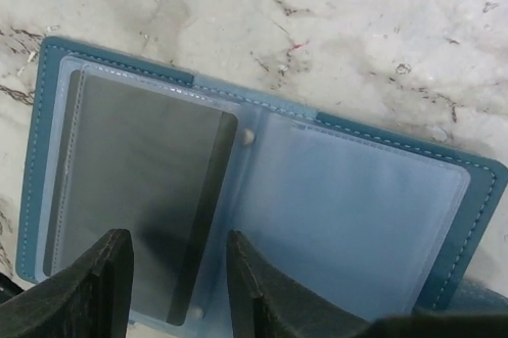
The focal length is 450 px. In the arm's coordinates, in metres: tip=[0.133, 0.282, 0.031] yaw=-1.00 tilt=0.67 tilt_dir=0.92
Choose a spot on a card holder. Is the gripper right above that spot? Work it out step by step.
Card holder: at (177, 156)
Spot straight below the gripper: (191, 224)
Error right in the picture ≈ -0.005 m
Error up in the picture ≈ 0.026 m
Picture right, in the arm's axes = (cos(yaw), sin(yaw)) = (cos(-1.00), sin(-1.00)) = (0.540, -0.841)
Picture up, in the arm's axes = (-sin(yaw), cos(yaw)) = (0.841, 0.540)
Move = error right · picture right + error up · picture up = -0.005 · (0.540, -0.841) + 0.026 · (0.841, 0.540) = (0.019, 0.018) m
New position = tip + move = (0.133, 0.282) + (0.019, 0.018) = (0.152, 0.300) m
Distance to move = √(0.019² + 0.018²) = 0.026 m
Lined up (within 0.02 m)? 0.026 ≥ 0.02, so no
